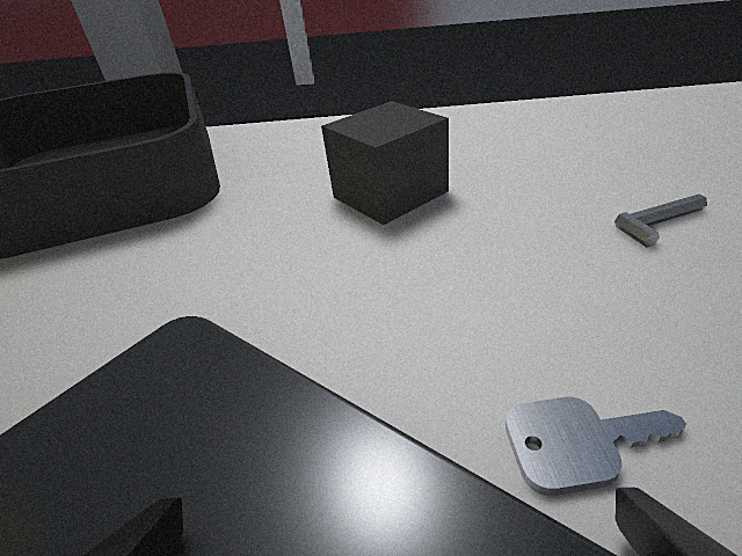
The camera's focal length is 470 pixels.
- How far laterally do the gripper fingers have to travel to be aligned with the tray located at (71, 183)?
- For the tray: 13.5 centimetres to the left.
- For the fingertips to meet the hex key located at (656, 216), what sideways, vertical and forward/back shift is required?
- Estimate: 10.2 centimetres to the right, 6.3 centimetres up and 9.4 centimetres forward.
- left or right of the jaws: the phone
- I'm going with left.
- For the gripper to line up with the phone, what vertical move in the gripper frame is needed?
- Looks like 0.2 centimetres up.
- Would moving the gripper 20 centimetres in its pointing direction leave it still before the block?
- No.
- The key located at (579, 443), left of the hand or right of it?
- For the key located at (579, 443), it's right.
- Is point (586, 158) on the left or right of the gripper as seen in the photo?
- Going by the photo, right.
